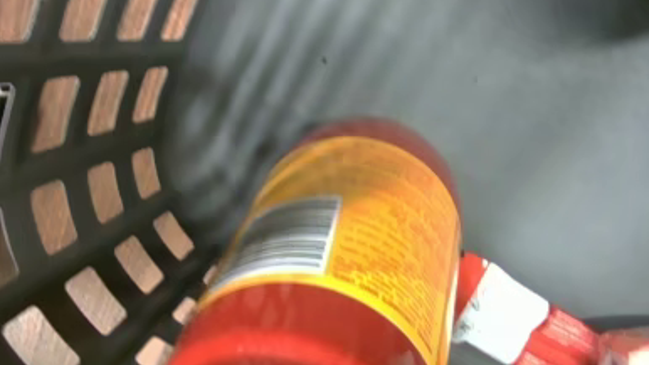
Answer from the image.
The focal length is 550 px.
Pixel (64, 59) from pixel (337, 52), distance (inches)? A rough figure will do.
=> about 4 inches
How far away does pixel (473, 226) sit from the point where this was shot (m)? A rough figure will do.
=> about 0.20 meters
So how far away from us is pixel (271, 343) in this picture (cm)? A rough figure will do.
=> about 7 centimeters
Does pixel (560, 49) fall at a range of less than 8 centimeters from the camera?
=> no
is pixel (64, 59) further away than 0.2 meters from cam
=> no
